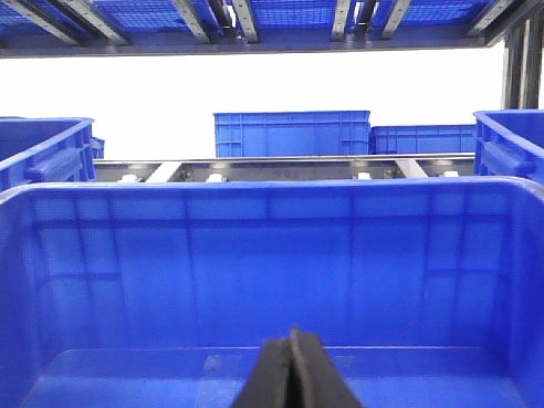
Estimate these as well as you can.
[INFO] lateral gap from the jaws to the blue box at [98, 330]: Left by 172 mm
[INFO] forward gap from the fingertips along the gripper's axis to the blue box at [98, 330]: 338 mm
